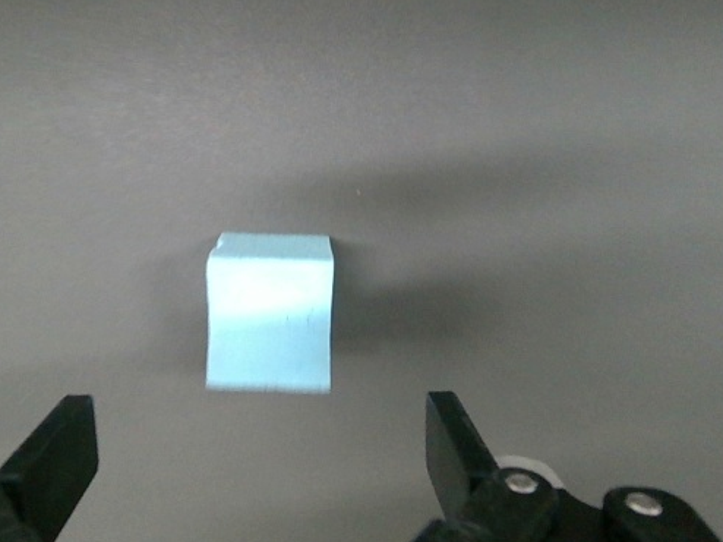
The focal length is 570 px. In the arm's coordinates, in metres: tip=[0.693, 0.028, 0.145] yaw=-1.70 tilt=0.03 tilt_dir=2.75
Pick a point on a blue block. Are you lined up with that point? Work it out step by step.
Blue block: at (270, 281)
Where the gripper would land: (278, 328)
Offset right in the image ≈ -0.003 m
Offset up in the image ≈ 0.022 m
Image right, in the arm's axes = (cos(yaw), sin(yaw)) = (cos(-1.70), sin(-1.70)) = (-0.129, -0.992)
Image up, in the arm's axes = (-sin(yaw), cos(yaw)) = (0.992, -0.129)
Move = offset right * image right + offset up * image up = -0.003 * (-0.129, -0.992) + 0.022 * (0.992, -0.129) = (0.022, 0.000) m
Target = tip + move = (0.693, 0.028) + (0.022, 0.000) = (0.715, 0.028) m
Distance to move = sqrt(0.022^2 + 0.000^2) = 0.022 m
Lined up (within 0.02 m)? 0.022 >= 0.02, so no
